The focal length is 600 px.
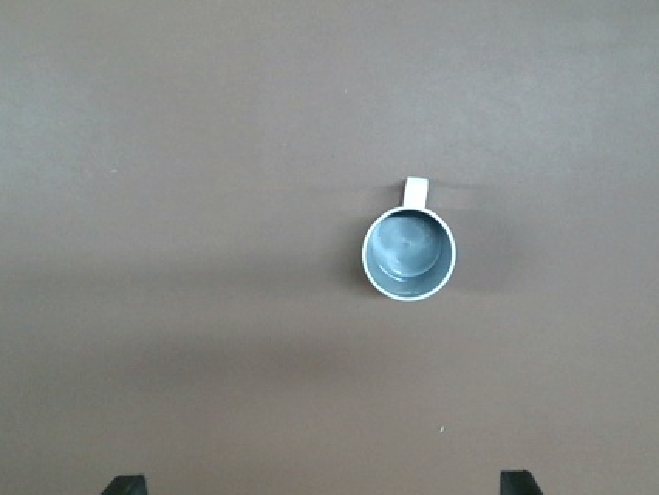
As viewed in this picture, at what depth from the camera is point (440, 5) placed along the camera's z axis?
584 millimetres

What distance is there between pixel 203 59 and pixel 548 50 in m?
0.34

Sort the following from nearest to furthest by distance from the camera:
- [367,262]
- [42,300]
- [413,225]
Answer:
[367,262]
[413,225]
[42,300]

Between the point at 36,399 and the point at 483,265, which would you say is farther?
the point at 36,399

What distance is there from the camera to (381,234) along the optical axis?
0.61 meters

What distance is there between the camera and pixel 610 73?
571 mm

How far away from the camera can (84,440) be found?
0.69 metres

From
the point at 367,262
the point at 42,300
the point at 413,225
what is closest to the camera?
the point at 367,262

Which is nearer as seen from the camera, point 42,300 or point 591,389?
point 591,389

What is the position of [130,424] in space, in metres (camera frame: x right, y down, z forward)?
(-0.223, 0.200, 0.680)

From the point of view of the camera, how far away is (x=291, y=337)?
2.118ft

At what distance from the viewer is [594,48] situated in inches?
22.46

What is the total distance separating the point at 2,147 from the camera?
65.6 cm

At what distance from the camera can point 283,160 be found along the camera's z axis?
2.040 ft

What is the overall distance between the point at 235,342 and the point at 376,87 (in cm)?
30.7

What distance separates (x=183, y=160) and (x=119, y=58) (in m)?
0.12

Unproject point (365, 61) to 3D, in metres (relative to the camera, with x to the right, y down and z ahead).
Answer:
(0.037, -0.185, 0.599)

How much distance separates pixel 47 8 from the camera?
0.63m

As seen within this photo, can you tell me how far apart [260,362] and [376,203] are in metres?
0.21

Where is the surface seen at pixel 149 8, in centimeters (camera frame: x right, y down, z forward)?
(-18.1, -24.1, 61.8)

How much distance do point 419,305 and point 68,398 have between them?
40.8cm

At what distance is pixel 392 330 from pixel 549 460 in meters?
0.22

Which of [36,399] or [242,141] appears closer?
[242,141]
